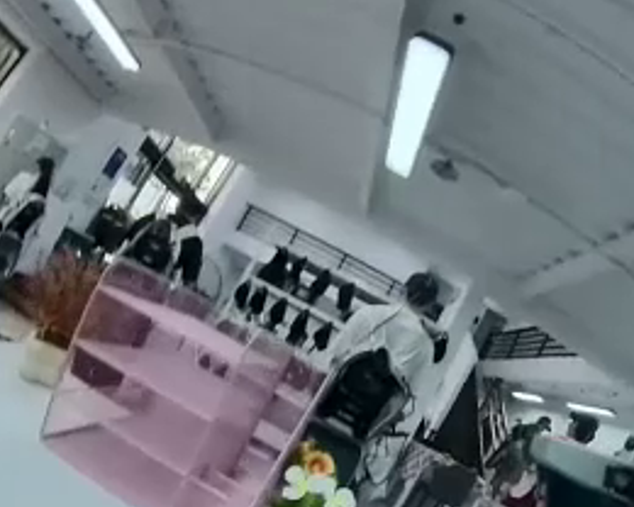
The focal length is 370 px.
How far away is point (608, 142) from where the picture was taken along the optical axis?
1.787m

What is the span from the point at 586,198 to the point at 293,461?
2610 mm

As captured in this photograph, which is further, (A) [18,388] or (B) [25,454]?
(A) [18,388]

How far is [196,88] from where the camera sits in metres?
3.764

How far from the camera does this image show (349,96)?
2.903 meters

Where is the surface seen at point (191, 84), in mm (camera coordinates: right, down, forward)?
(-1202, -1685, 3674)

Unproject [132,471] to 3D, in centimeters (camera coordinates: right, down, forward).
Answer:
(-24.8, 25.9, 39.3)

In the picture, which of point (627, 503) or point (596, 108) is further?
point (596, 108)

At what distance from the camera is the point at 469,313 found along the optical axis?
3.736 m

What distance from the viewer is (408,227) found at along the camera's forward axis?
161.50 inches

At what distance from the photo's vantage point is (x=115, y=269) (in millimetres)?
492

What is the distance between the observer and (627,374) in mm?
3365

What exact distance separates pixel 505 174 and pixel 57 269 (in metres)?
2.757

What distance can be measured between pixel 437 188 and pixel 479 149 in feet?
2.540

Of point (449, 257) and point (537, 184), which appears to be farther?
point (449, 257)

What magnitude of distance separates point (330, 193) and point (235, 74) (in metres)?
1.585

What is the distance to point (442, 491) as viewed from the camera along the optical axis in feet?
9.066
